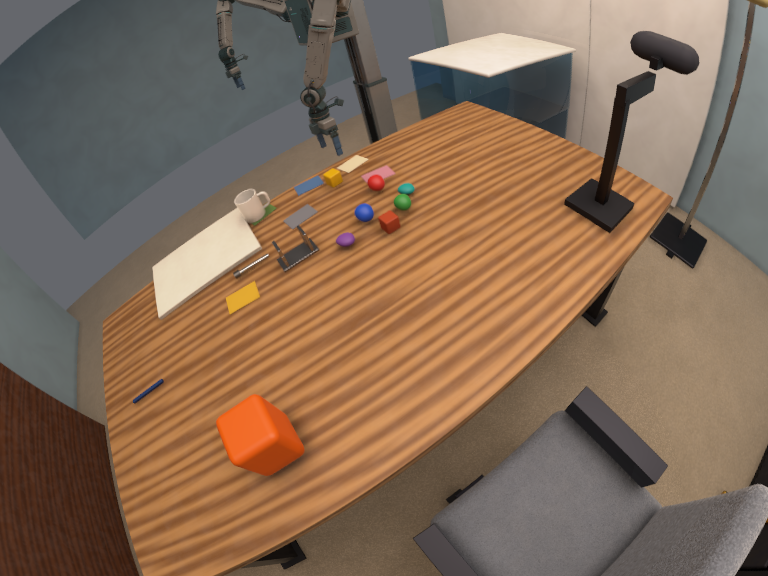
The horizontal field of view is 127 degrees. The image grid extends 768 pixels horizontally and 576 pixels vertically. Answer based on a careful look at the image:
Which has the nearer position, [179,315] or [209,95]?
[179,315]

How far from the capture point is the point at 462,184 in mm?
1129

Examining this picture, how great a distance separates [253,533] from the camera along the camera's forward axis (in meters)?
0.58

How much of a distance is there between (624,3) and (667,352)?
2.00 m

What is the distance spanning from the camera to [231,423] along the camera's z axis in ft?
1.96

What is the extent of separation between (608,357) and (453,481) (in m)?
0.91

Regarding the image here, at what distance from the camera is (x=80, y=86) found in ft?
7.90

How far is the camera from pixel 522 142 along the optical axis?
123.6cm

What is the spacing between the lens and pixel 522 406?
52.86 inches

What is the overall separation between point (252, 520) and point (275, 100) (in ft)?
15.76

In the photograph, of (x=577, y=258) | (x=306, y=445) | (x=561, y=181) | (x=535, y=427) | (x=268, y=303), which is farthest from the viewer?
(x=535, y=427)

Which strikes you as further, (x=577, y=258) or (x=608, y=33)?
(x=608, y=33)

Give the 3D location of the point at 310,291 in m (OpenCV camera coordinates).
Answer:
(-0.209, 0.010, 0.967)

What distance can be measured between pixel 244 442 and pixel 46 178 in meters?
4.79

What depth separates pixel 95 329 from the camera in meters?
2.26

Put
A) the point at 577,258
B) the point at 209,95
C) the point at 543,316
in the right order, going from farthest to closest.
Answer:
1. the point at 209,95
2. the point at 577,258
3. the point at 543,316

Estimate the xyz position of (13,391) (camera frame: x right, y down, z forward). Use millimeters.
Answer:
(-1946, 544, 1000)

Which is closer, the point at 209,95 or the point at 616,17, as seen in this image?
the point at 616,17

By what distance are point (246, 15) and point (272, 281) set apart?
4172 mm

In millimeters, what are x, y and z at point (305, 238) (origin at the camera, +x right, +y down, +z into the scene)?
(-235, -148, 1010)

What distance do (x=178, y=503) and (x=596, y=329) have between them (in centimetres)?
178.8

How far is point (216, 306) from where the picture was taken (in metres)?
1.01

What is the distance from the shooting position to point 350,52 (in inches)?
56.51
